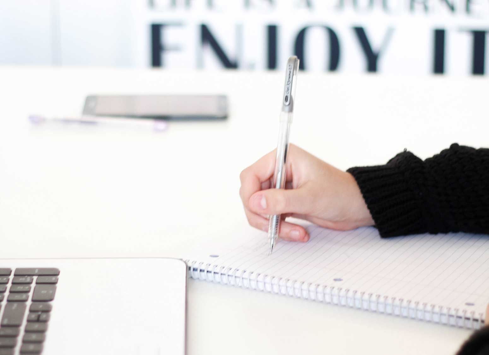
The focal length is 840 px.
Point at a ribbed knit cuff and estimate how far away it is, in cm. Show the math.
Location: (391, 195)
Edges: (378, 165), (407, 234)
Apparent size = √((407 − 378)² + (234 − 165)²) = 75 px
Physical size ≈ 5.5 cm
Distance from the camera = focal length × physical size ÷ apparent size = 840 × 5.5 ÷ 75 = 61.6 cm
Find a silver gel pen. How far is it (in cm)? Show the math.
Location: (283, 141)
Edges: (270, 252), (293, 56)
Apparent size = √((293 − 270)² + (252 − 56)²) = 197 px
Physical size ≈ 13.7 cm
Distance from the camera = focal length × physical size ÷ apparent size = 840 × 13.7 ÷ 197 = 58.4 cm
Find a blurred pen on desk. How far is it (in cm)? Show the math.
Location: (104, 121)
Edges: (29, 117), (167, 124)
Apparent size = √((167 − 29)² + (124 − 117)²) = 138 px
Physical size ≈ 13.8 cm
Distance from the camera = focal length × physical size ÷ apparent size = 840 × 13.8 ÷ 138 = 84.0 cm
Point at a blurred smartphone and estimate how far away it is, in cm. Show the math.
Location: (158, 106)
Edges: (85, 105), (226, 107)
Apparent size = √((226 − 85)² + (107 − 105)²) = 141 px
Physical size ≈ 14.7 cm
Distance from the camera = focal length × physical size ÷ apparent size = 840 × 14.7 ÷ 141 = 87.6 cm
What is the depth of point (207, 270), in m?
0.546
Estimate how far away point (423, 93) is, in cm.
92.8
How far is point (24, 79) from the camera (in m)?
0.986
